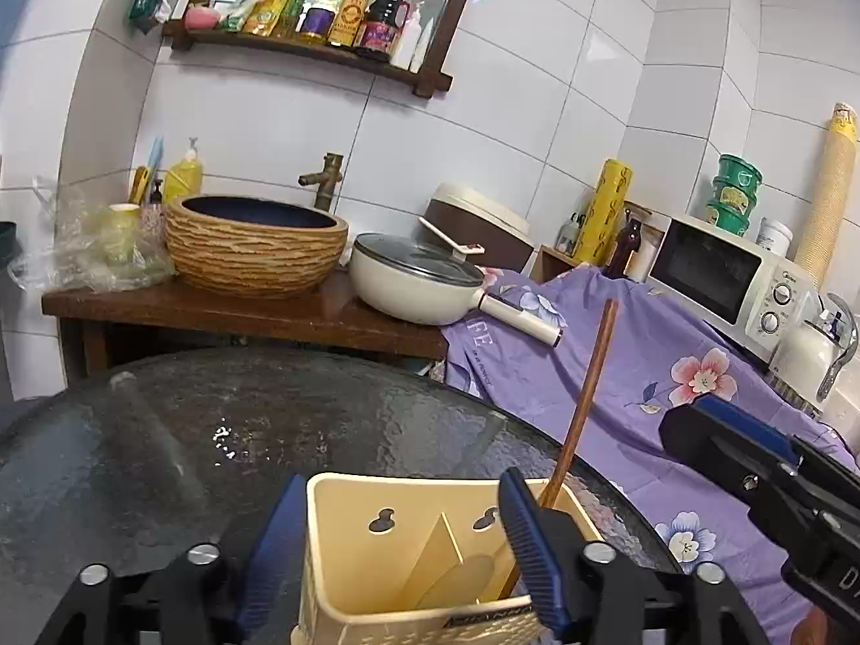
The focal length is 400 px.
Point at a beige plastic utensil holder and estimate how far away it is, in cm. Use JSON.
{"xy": [406, 567], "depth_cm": 20.7}
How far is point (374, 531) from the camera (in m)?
0.189
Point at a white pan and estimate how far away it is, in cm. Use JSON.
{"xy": [410, 281], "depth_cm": 71.2}
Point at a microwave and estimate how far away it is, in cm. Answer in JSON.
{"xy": [718, 263], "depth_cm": 74.5}
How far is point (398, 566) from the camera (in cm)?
20.5
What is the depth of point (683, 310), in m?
0.816
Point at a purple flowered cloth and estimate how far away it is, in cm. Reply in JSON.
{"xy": [667, 358], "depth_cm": 78.0}
